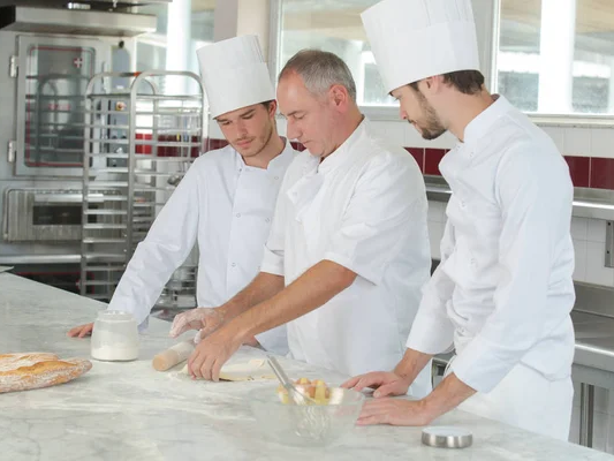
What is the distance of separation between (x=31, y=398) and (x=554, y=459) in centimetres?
92

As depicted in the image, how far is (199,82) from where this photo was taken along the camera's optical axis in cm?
597

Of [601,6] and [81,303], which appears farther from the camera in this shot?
[601,6]

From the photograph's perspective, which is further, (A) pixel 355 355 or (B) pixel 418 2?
(A) pixel 355 355

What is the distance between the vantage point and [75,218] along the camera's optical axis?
612 centimetres

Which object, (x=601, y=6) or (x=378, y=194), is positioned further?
(x=601, y=6)

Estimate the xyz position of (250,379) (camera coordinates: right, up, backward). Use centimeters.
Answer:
(-11, -29, -202)

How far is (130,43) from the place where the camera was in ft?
20.1

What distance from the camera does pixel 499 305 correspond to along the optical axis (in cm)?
176

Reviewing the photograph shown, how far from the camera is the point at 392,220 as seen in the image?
2.34m

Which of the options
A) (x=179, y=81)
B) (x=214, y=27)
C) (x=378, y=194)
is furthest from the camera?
(x=179, y=81)

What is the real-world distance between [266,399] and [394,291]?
0.93m

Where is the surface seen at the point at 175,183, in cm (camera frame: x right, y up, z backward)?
(-78, 28, -615)

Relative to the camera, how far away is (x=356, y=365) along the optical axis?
2486 mm

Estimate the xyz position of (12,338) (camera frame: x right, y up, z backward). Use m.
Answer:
(-0.68, -0.25, -2.38)

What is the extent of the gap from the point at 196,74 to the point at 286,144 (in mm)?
3655

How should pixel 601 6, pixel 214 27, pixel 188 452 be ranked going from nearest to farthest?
pixel 188 452 < pixel 601 6 < pixel 214 27

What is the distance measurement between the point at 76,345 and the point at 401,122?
102 inches

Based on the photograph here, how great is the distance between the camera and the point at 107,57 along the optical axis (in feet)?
19.7

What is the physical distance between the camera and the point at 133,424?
169 cm

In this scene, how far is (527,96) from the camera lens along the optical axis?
13.5ft

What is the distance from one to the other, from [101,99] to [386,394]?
441 centimetres

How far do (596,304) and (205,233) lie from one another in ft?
4.90
